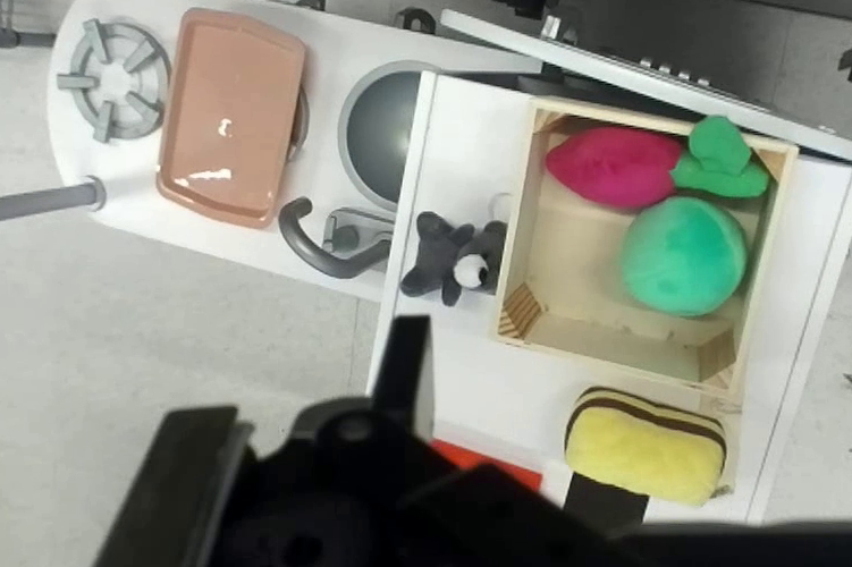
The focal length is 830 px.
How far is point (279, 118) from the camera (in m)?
0.917
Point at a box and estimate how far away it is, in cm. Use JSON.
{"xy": [571, 274], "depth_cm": 49.7}
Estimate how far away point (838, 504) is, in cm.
127.5
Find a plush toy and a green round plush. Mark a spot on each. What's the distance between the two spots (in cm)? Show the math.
Plush toy: pixel (643, 453), depth: about 45.7 cm
Green round plush: pixel (683, 256), depth: about 41.4 cm
Gap across the image: about 10.9 cm
Depth gap = 45.7 - 41.4 = 4.3 cm
Distance = sqrt(gap across the image^2 + depth gap^2) = sqrt(10.9^2 + 4.3^2) = 11.7 cm
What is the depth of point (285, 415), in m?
1.565
